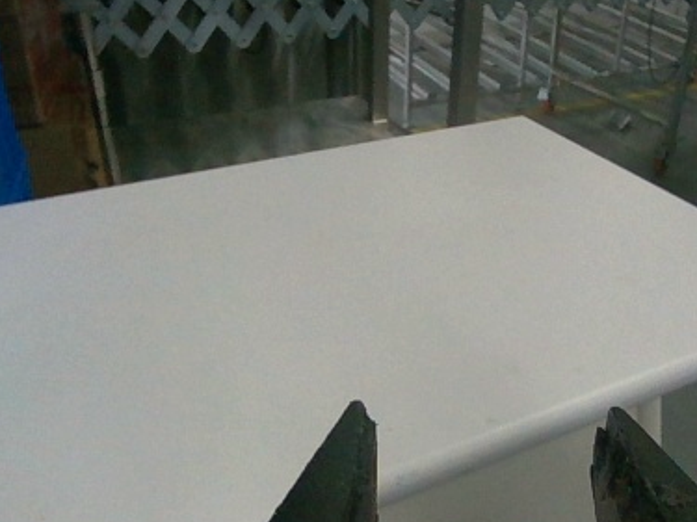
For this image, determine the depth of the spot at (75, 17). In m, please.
Roughly 1.586 m from the viewpoint.
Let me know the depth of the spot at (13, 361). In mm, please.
534 mm from the camera.
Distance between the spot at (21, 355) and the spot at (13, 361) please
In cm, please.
About 0.7 cm apart.
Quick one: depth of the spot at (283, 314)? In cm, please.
I'd say 58.6 cm.
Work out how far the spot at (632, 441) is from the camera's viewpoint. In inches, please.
The camera is 3.3 in from the spot at (632, 441).
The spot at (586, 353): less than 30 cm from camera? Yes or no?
No
